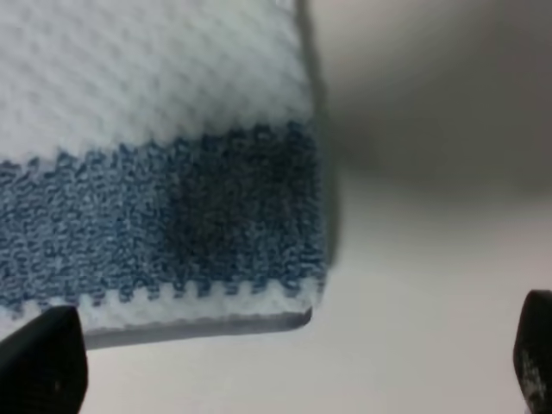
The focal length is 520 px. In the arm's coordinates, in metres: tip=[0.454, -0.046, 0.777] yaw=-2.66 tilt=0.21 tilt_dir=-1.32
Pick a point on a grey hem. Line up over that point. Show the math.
Grey hem: pixel (198, 326)
Where the gripper would land: (286, 294)
Offset right in the picture ~ -0.026 m
Offset up in the picture ~ -0.010 m
Picture right, in the arm's axes = (cos(yaw), sin(yaw)) = (cos(-2.66), sin(-2.66)) = (-0.886, -0.463)
Picture up, in the arm's axes = (-sin(yaw), cos(yaw)) = (0.463, -0.886)
Move = offset right * picture right + offset up * picture up = -0.026 * (-0.886, -0.463) + (-0.010) * (0.463, -0.886) = (0.018, 0.021) m
Target = tip + move = (0.454, -0.046) + (0.018, 0.021) = (0.472, -0.025) m
Distance to move = sqrt(0.018**2 + 0.021**2) = 0.028 m
Lined up before the move (within 0.02 m)? 0.028 >= 0.02, so no
